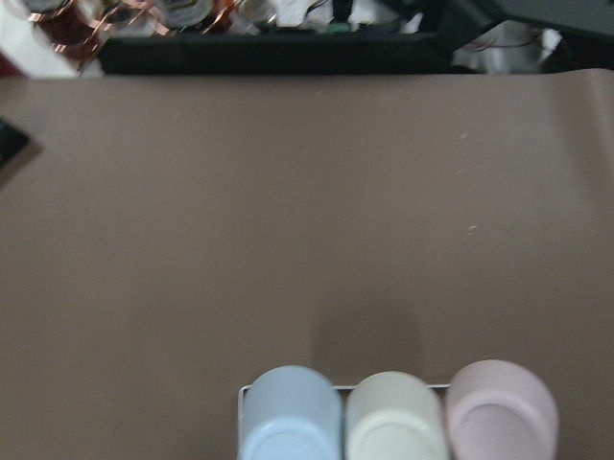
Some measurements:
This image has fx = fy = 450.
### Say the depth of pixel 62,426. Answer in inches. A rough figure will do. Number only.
16

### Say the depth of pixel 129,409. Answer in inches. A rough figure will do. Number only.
16

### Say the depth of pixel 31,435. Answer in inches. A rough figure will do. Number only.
16

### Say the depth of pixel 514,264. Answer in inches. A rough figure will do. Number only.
17

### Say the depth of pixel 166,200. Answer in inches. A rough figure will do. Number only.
18

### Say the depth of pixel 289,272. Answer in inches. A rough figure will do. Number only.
17

